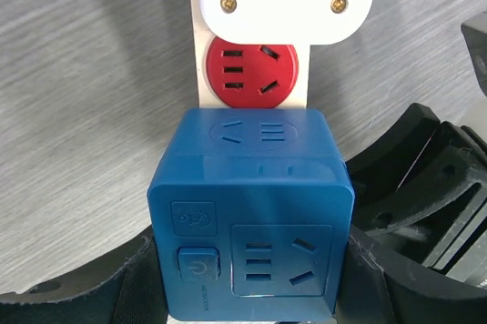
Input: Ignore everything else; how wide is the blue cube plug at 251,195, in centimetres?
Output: 5.7 cm
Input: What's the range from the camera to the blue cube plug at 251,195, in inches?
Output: 3.9 in
